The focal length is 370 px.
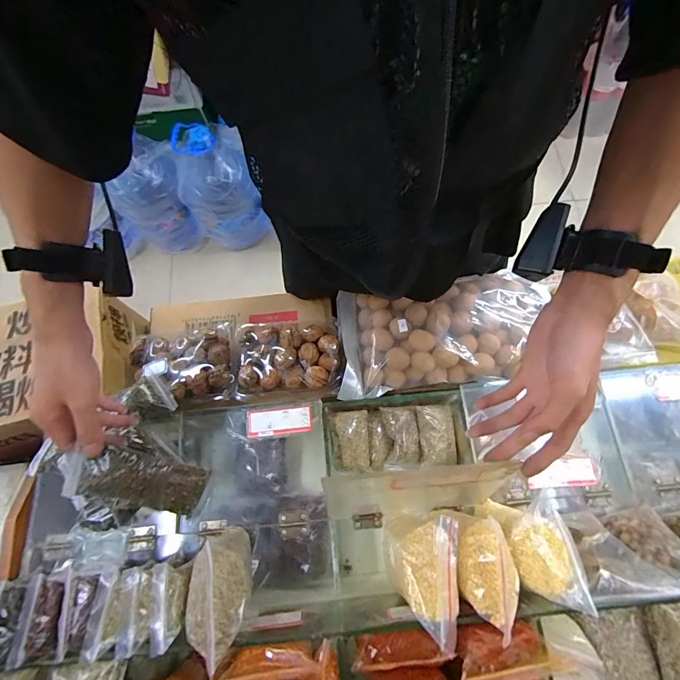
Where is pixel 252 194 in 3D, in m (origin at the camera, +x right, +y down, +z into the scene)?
(-0.274, -0.455, 1.161)

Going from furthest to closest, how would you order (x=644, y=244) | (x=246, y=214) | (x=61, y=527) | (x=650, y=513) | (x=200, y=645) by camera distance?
(x=246, y=214), (x=61, y=527), (x=650, y=513), (x=200, y=645), (x=644, y=244)

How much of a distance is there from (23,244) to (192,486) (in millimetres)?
324

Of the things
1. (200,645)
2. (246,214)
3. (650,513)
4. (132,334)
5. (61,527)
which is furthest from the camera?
(246,214)

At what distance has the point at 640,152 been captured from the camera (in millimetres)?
301

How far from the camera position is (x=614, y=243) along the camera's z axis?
1.024 ft

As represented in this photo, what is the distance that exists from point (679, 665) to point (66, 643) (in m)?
0.612

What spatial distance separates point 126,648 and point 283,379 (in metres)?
0.334

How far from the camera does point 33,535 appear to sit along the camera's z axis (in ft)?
1.601

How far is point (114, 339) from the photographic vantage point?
57.0 centimetres

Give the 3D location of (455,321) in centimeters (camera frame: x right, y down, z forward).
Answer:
(17.6, -2.8, 56.6)

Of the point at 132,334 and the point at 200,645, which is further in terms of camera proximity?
the point at 132,334

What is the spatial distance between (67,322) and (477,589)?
1.579ft

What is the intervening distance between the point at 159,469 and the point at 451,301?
0.466 meters

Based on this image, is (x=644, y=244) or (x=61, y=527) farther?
(x=61, y=527)

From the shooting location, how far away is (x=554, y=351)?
0.336m

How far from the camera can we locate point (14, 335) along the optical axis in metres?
0.539

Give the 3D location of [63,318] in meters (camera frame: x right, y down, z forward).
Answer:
(-0.263, -0.021, 0.353)

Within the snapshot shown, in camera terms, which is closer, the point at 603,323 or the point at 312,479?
the point at 603,323

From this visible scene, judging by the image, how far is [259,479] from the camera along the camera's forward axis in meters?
0.551

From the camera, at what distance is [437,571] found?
376 millimetres

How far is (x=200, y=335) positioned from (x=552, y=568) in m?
0.536

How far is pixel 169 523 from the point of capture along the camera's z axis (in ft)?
1.640
